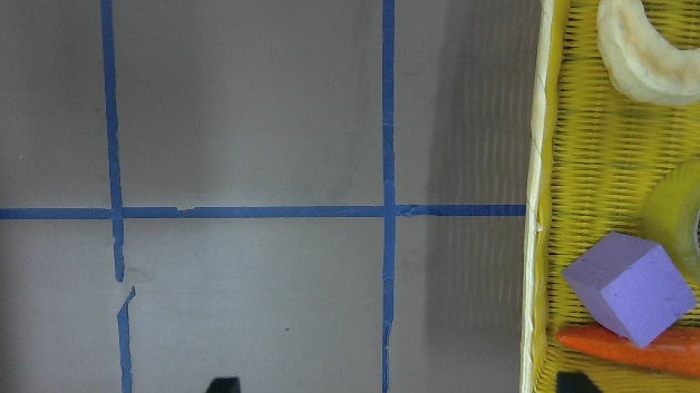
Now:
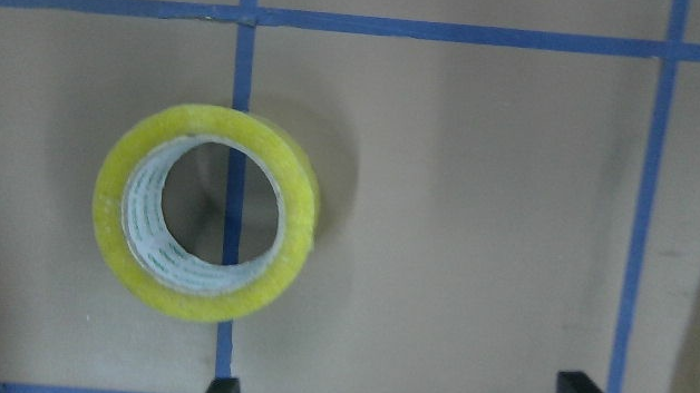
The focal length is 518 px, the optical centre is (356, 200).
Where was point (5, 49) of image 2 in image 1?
out of view
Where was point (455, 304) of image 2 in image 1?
[268, 123]
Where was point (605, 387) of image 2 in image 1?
[383, 176]
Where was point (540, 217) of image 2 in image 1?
[317, 55]
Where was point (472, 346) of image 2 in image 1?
[284, 153]
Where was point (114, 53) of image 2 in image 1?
out of view
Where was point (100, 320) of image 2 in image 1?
[29, 158]
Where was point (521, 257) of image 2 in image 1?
[309, 85]
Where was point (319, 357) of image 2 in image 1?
[180, 171]
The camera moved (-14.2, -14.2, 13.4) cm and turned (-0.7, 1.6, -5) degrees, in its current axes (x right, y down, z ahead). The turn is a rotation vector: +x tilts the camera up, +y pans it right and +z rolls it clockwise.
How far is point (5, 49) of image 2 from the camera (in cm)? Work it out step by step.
Match in image 1: out of view, so can't triangulate
Depth by eye ≈ 29.3 cm
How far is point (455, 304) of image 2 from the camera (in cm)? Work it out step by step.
Match in image 1: (268, 123)
Lens distortion: small
Corrected for the turn = (268, 123) rotated by (0.7, -1.6, 5) degrees = (260, 108)
Parallax in y = 108 − 304 = -196 px
Pixels from centre = 108 − 200 = -92 px
Depth = (focal length × move down − pixels from centre × move ahead) / parallax = (518 × (-14.2) − (-92) × 13.4) / (-196) = (-7355.6 − (-1232.8)) / (-196) = -6122.8 / (-196) = 31.2 cm
